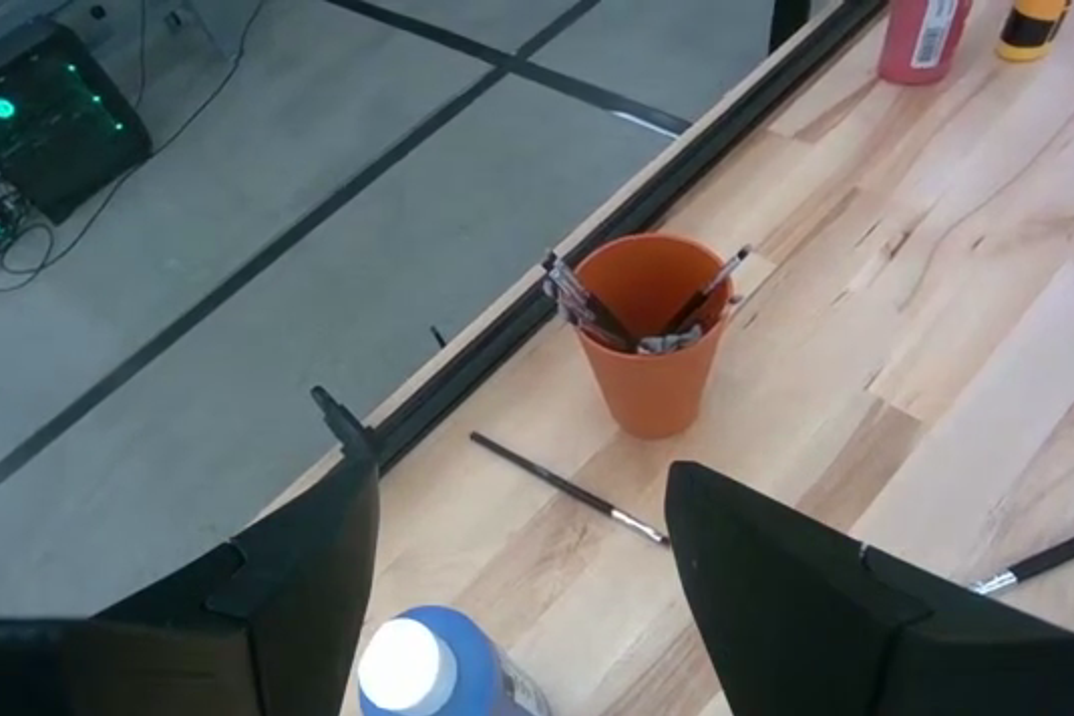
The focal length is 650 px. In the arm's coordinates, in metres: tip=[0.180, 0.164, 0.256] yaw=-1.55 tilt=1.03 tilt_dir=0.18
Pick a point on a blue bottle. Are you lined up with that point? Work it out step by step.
Blue bottle: pixel (423, 674)
Going straight down, the gripper lands: below the picture
Gap right in the picture ~ -0.056 m
Gap up in the picture ~ -0.004 m
Picture right, in the arm's axes = (cos(yaw), sin(yaw)) = (cos(-1.55), sin(-1.55)) = (0.021, -1.000)
Picture up, in the arm's axes = (-sin(yaw), cos(yaw)) = (1.000, 0.021)
Move = gap right * picture right + gap up * picture up = -0.056 * (0.021, -1.000) + (-0.004) * (1.000, 0.021) = (-0.005, 0.056) m
New position = tip + move = (0.180, 0.164) + (-0.005, 0.056) = (0.175, 0.220) m
Distance to move = sqrt((-0.005)**2 + 0.056**2) = 0.056 m
Lined up (within 0.02 m)? 0.056 >= 0.02, so no
